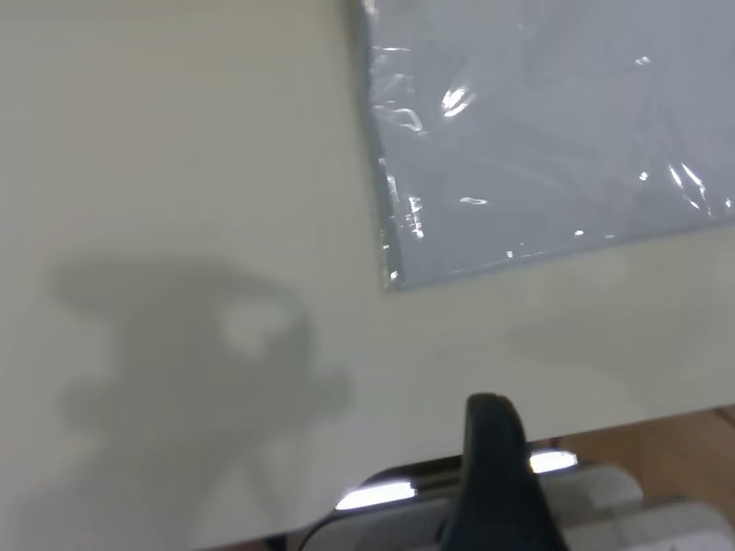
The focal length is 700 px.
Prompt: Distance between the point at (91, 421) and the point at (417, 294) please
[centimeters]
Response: About 20.6 cm.

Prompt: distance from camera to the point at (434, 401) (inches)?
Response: About 17.8 in.

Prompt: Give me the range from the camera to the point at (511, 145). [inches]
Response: About 18.3 in.

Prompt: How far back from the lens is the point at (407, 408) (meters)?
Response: About 0.448 m.

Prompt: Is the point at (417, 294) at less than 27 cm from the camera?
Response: No.

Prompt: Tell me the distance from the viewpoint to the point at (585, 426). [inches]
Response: About 18.9 in.

